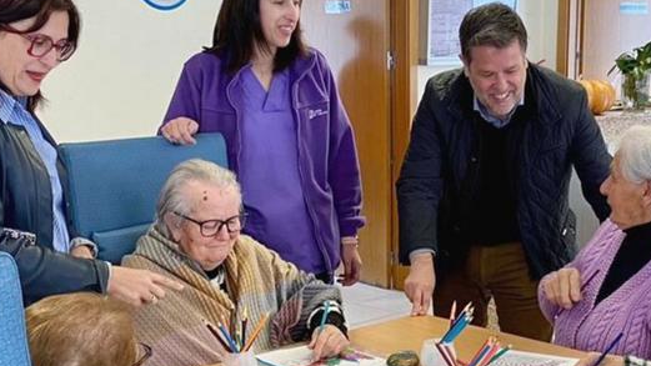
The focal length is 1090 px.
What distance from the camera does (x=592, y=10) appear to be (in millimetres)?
6397

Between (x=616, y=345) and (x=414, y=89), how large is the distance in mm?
3529

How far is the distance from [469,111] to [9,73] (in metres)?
1.22

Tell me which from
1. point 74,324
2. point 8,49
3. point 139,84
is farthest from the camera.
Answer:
point 139,84

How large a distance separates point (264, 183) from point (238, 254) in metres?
0.43

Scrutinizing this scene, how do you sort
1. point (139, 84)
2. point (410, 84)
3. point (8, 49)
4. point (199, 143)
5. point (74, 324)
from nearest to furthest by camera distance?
point (74, 324) < point (8, 49) < point (199, 143) < point (139, 84) < point (410, 84)

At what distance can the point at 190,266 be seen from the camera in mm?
2448

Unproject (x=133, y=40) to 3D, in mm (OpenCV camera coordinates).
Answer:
(-773, -572, 4476)

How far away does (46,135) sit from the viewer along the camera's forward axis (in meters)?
2.46

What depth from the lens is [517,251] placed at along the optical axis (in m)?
2.90

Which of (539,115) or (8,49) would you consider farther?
(539,115)

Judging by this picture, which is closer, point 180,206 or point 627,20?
point 180,206

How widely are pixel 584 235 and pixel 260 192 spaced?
168 centimetres

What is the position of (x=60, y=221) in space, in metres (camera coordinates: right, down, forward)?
(-0.58, 0.09, 2.44)

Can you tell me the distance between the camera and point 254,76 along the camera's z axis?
2.97 meters

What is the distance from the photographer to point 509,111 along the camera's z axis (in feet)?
9.29

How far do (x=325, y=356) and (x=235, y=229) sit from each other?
36 centimetres

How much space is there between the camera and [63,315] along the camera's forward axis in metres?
1.59

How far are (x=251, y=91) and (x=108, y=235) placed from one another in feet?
1.88

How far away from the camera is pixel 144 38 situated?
4.51m

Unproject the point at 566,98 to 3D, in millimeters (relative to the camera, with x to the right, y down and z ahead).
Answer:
(640, -226, 2876)

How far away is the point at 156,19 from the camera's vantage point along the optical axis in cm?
454

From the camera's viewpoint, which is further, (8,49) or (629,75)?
(629,75)
